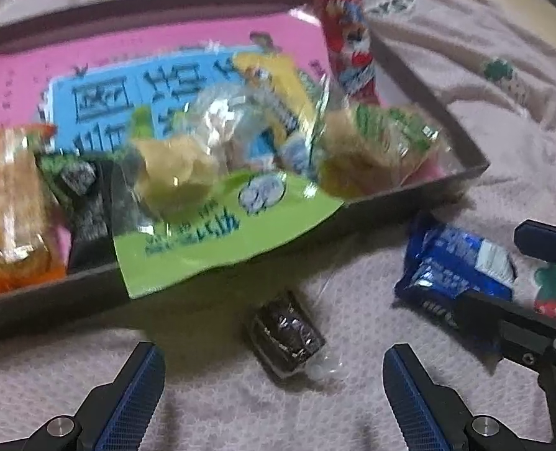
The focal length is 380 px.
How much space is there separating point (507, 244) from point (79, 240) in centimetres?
22.9

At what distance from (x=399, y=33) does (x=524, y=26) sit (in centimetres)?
28.9

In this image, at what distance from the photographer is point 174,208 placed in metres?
0.145

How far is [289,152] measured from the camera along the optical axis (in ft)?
0.630

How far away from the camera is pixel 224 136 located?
169mm

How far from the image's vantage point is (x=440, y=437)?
0.233 ft

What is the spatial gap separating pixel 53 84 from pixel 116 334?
0.179 m

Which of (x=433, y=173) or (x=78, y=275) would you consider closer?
(x=78, y=275)

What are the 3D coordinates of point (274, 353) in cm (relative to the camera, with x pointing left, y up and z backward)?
(0.1, -5.0, -14.5)

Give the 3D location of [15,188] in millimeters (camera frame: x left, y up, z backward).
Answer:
(114, 18, -138)

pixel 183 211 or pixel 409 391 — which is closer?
pixel 409 391

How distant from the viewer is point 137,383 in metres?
0.091

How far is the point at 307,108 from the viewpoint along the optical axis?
19.9 cm

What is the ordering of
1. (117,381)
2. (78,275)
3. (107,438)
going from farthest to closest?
(78,275) → (117,381) → (107,438)

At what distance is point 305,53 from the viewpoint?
28.1 cm

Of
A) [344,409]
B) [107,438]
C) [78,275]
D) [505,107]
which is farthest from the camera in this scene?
[505,107]

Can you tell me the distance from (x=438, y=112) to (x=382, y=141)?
0.091 meters

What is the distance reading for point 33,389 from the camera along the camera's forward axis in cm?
12.0

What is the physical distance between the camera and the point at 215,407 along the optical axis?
13.7cm

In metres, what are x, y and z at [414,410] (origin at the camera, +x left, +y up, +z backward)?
(-0.035, -0.047, -0.085)

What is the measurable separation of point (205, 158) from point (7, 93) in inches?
6.87

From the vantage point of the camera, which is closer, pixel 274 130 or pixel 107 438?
pixel 107 438

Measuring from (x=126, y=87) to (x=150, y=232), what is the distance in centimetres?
13.0
